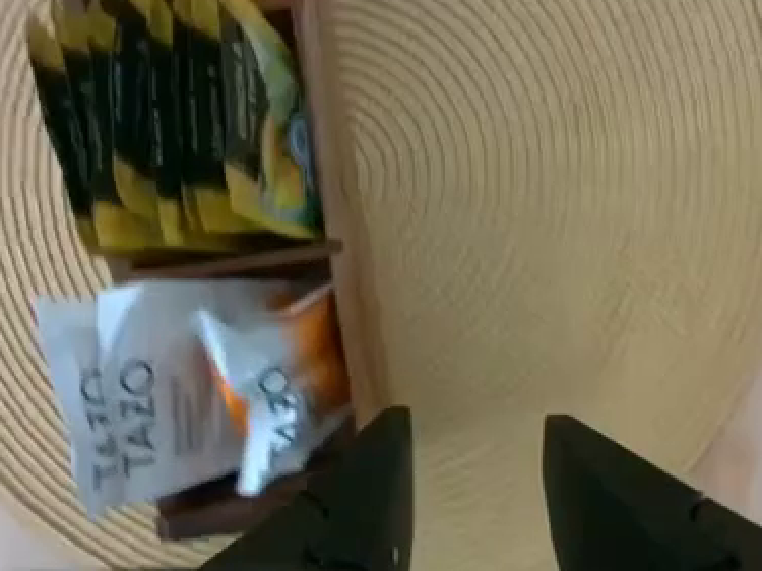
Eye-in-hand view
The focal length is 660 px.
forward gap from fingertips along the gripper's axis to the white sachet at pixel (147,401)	8.0 cm
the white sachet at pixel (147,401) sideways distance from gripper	Left: 9.4 cm
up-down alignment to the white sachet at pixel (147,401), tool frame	Down: 3.3 cm
